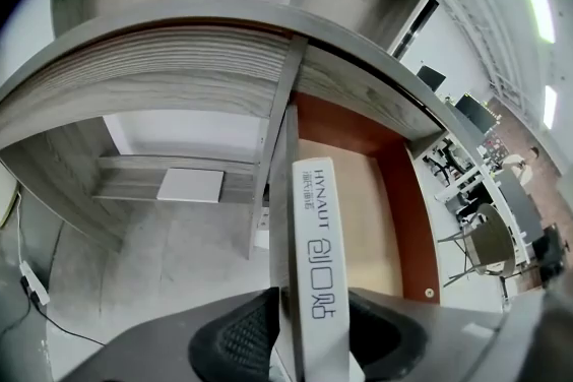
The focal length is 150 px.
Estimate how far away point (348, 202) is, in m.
0.207
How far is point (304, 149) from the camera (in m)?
0.203
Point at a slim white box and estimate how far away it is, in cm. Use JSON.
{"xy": [318, 226], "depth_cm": 7.2}
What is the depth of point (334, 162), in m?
0.217
